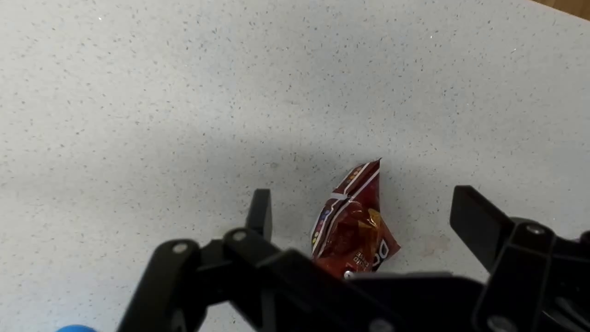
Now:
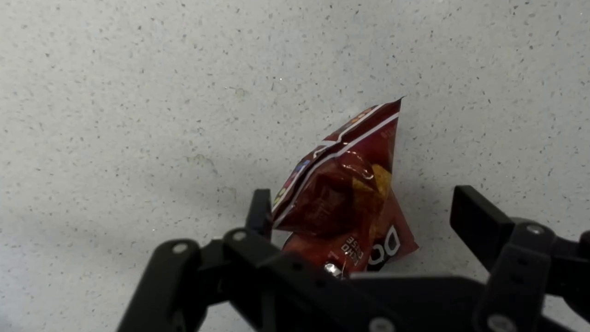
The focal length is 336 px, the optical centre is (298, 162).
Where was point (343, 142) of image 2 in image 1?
[348, 196]
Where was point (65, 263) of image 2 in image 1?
hidden
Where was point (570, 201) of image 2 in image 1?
[495, 203]
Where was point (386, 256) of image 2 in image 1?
[381, 259]
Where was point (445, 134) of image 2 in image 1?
[410, 173]
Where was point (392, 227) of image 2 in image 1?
[382, 240]
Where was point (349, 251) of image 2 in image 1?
[359, 261]
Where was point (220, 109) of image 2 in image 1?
[260, 177]
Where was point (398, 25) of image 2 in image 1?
[372, 111]
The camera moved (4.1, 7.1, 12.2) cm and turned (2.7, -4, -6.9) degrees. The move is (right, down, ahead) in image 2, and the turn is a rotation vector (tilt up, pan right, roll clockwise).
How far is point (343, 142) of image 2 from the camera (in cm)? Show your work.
Match in image 1: (348, 196)
Lens distortion: small
Corrected for the turn = (348, 196) rotated by (-2.7, 4, 6.9) degrees = (367, 220)
Disparity in y = 220 - 142 = 78 px
Pixels from centre = 220 - 162 = 58 px
Depth = (focal length * move down - pixels from centre * move ahead) / disparity = (336 * 7.1 - 58 * 12.2) / 78 = (2385.6 - 707.6) / 78 = 1678 / 78 = 21.5 cm
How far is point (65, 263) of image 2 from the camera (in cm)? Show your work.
Match in image 1: hidden, so can't triangulate
Depth ~ 28.5 cm
